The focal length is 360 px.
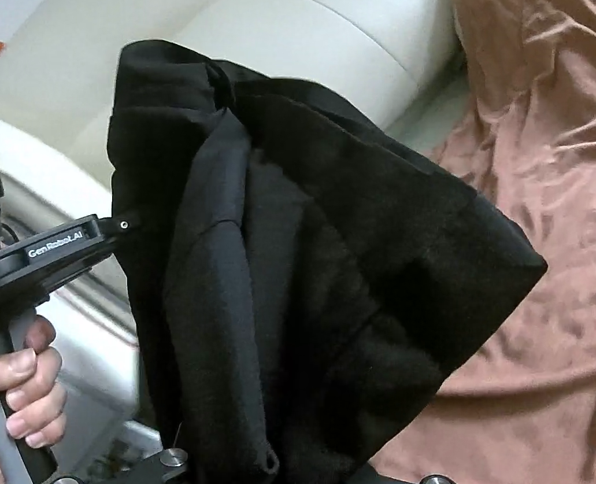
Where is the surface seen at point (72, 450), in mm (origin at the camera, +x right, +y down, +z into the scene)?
(-338, 310, 395)

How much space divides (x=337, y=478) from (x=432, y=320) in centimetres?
3.9

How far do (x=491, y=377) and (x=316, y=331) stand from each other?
22.7 centimetres

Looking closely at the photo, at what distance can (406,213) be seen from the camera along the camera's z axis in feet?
0.240

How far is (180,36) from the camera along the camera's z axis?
1.493 ft

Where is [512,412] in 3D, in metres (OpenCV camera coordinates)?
(0.158, 0.112, 0.201)

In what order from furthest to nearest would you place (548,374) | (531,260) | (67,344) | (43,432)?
(67,344) → (548,374) → (43,432) → (531,260)

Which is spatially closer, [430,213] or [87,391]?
[430,213]

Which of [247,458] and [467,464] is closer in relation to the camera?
[247,458]

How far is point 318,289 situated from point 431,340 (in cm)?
2.7

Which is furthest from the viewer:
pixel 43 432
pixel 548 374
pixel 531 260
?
pixel 548 374

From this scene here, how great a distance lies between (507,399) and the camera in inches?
8.27

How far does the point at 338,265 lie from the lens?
79 mm

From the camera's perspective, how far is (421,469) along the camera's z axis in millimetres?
210

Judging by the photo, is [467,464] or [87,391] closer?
[467,464]

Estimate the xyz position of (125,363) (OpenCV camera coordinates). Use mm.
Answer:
(-260, 180, 475)

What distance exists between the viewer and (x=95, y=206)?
17.33 inches

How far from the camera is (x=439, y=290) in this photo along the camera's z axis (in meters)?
0.066

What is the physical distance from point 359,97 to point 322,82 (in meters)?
0.064

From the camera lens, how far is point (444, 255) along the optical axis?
0.218 ft

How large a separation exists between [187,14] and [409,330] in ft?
1.899

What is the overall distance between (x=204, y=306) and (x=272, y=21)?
0.523 m

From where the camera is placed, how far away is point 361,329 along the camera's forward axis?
71mm
